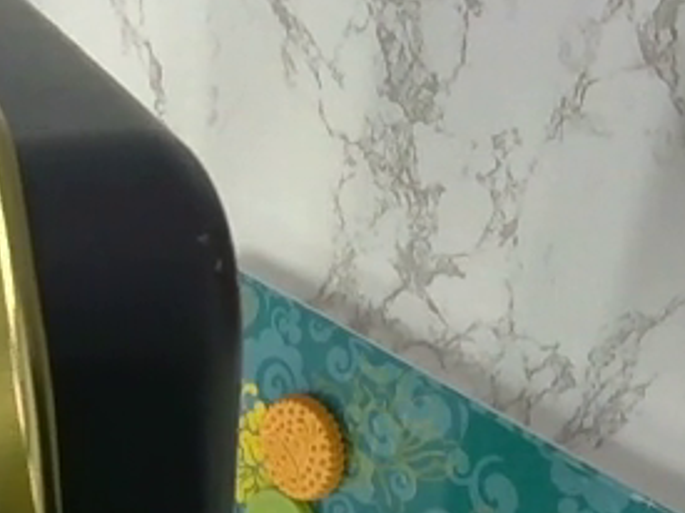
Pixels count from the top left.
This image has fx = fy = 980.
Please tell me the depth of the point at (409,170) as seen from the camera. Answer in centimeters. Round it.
41 centimeters
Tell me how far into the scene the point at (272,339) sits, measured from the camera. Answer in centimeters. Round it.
46 centimeters
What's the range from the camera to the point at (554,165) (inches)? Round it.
15 inches
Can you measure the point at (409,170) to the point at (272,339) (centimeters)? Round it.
11 centimeters
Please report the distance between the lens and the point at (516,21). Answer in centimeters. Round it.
38 centimeters
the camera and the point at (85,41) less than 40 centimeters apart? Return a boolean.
false
